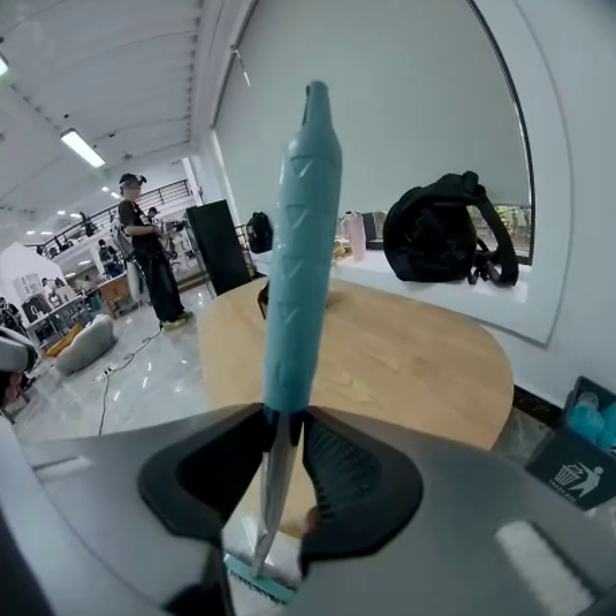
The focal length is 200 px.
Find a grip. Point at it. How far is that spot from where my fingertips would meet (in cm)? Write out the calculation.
Where the fingertips would meet: at (272, 404), depth ≈ 10.7 cm
Grip: at (300, 264), depth ≈ 7.3 cm
Ahead = object depth - fingertip depth = 7.3 - 10.7 = -3.4 cm
Right of the fingertips ≈ 1.3 cm
Down from the fingertips ≈ -6.9 cm
Straight-line distance = √(ahead² + right² + down²) = √((-3.4)² + 1.3² + (-6.9)²) = 7.8 cm
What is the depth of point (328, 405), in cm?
26.3
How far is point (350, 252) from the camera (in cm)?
119.1
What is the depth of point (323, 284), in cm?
7.7
